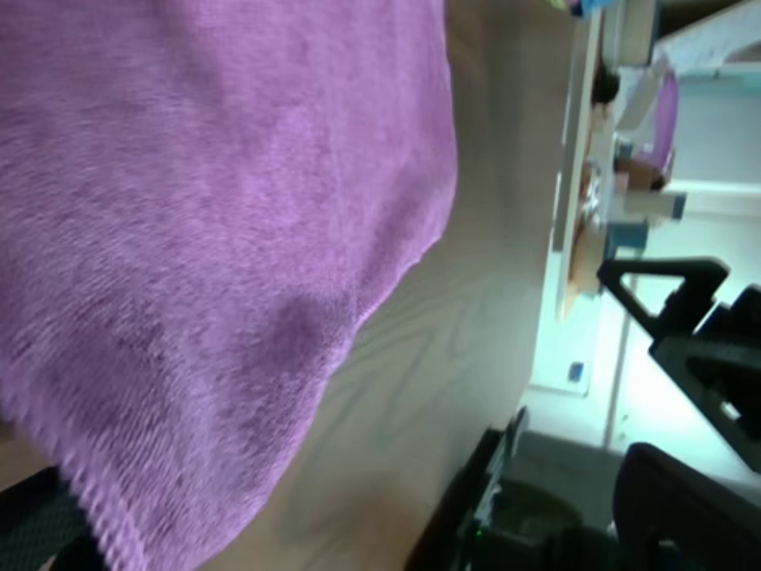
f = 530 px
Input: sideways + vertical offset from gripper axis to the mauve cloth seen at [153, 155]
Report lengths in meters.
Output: Left: 0.056 m, then up: 0.042 m
